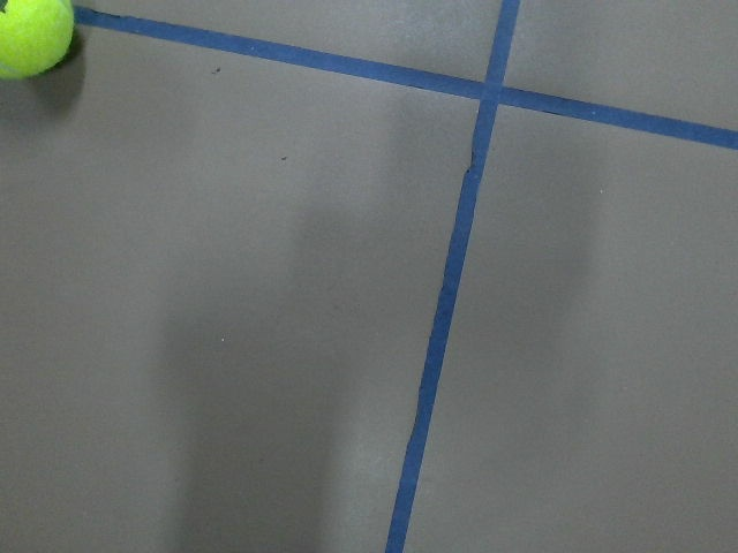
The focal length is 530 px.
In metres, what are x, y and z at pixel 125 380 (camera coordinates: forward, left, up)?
(0.315, 0.145, -0.063)

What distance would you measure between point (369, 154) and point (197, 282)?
0.411ft

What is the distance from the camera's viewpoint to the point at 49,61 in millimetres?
287

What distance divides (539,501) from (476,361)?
0.287 feet

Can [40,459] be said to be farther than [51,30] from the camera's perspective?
Yes

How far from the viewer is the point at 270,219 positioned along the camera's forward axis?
0.31 meters

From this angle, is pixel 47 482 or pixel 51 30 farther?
pixel 47 482

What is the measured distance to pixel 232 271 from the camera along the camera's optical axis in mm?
312

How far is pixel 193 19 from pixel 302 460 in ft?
0.87

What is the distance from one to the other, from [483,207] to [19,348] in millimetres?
287

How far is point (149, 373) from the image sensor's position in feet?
1.03

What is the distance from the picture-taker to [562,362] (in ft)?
1.00

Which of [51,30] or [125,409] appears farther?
[125,409]

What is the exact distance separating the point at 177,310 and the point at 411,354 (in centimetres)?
13.9

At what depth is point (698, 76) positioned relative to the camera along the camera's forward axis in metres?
0.30

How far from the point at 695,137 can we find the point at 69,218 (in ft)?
1.20

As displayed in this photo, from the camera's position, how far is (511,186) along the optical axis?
30.5 centimetres

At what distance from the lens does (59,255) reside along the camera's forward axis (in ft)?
1.04

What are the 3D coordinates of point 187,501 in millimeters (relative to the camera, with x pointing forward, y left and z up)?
(313, 108, -134)

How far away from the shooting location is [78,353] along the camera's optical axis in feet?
1.04

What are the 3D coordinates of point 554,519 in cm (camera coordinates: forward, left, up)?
(30.4, -10.5, -14.0)
